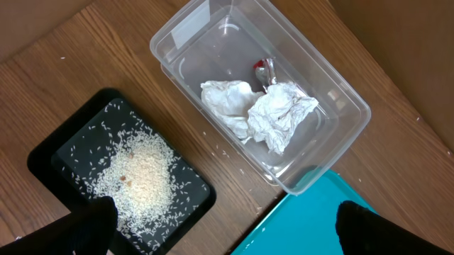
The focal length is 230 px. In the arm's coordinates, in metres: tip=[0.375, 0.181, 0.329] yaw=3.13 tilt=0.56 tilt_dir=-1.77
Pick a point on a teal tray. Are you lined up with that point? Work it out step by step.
Teal tray: at (295, 231)
Where the gripper would land: (205, 162)
Gap right in the image ≈ 0.169 m
Gap up in the image ≈ -0.127 m
Image right, in the arm's axes = (cos(yaw), sin(yaw)) = (cos(3.13), sin(3.13)) = (-1.000, 0.012)
Image up, in the arm's axes = (-sin(yaw), cos(yaw)) = (-0.012, -1.000)
Move = gap right × image right + gap up × image up = 0.169 × (-1.000, 0.012) + (-0.127) × (-0.012, -1.000) = (-0.167, 0.129) m
New position = tip + move = (0.375, 0.181) + (-0.167, 0.129) = (0.208, 0.310) m
Length of the move = √((-0.167)² + 0.129²) = 0.211 m
Lined up (within 0.02 m)? 0.211 ≥ 0.02, so no
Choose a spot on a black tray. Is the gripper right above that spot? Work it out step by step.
Black tray: at (78, 142)
Where the gripper would land: (205, 162)
Gap right in the image ≈ -0.225 m
Gap up in the image ≈ 0.034 m
Image right, in the arm's axes = (cos(yaw), sin(yaw)) = (cos(3.13), sin(3.13)) = (-1.000, 0.012)
Image up, in the arm's axes = (-sin(yaw), cos(yaw)) = (-0.012, -1.000)
Move = gap right × image right + gap up × image up = -0.225 × (-1.000, 0.012) + 0.034 × (-0.012, -1.000) = (0.225, -0.037) m
New position = tip + move = (0.375, 0.181) + (0.225, -0.037) = (0.600, 0.144) m
Length of the move = √(0.225² + (-0.037)²) = 0.228 m
Lined up (within 0.02 m)? 0.228 ≥ 0.02, so no
